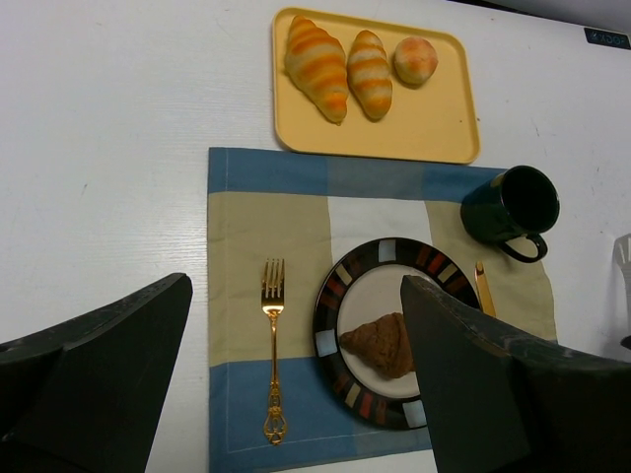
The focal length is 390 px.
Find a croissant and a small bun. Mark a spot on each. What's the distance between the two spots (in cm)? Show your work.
Croissant: pixel (314, 56), depth ≈ 48.7 cm
Small bun: pixel (415, 53), depth ≈ 54.3 cm
Offset in the image plane ≈ 14.8 cm
Depth offset = 54.3 − 48.7 = 5.6 cm
Straight-line distance = √(offset in the image plane² + depth offset²) = √(14.8² + 5.6²) = 15.8 cm
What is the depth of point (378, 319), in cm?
45.0
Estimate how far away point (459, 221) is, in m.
0.539
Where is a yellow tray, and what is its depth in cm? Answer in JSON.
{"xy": [430, 123], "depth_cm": 56.6}
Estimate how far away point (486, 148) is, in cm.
58.5
